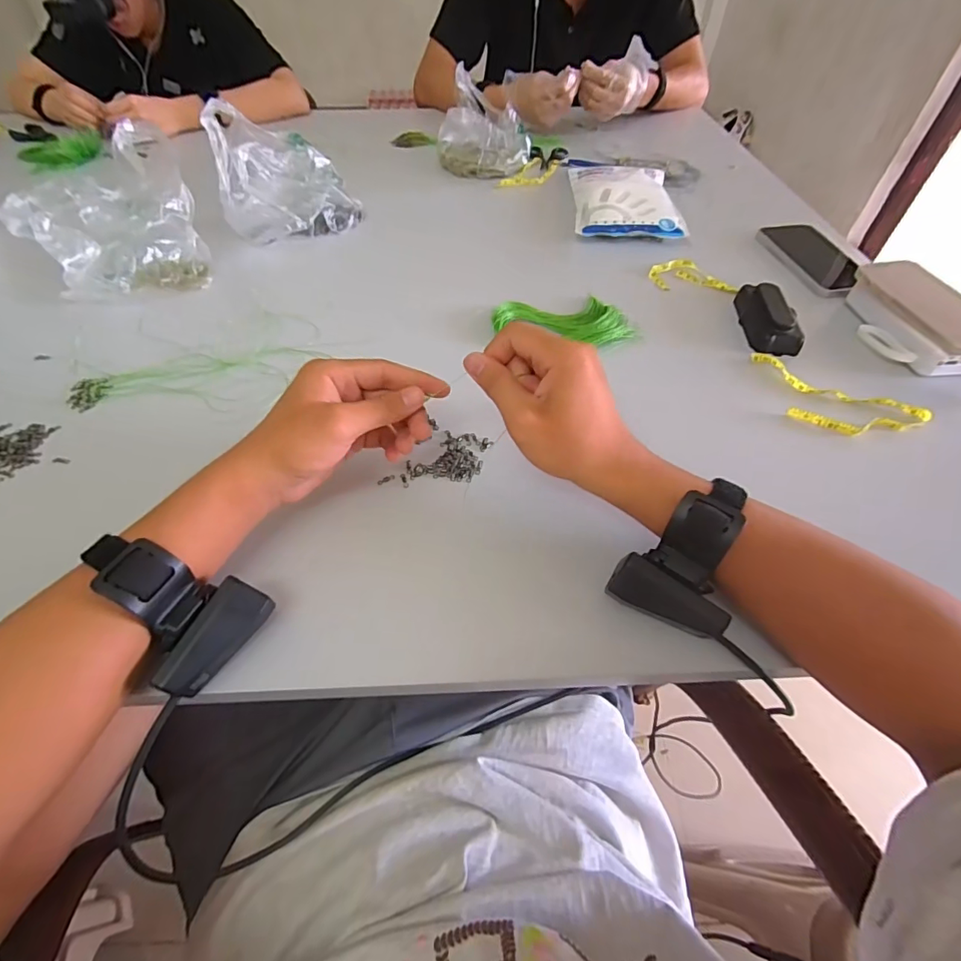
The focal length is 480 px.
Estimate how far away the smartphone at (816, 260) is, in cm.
58.6
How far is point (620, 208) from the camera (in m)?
0.672
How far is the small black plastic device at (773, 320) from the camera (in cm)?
50.8
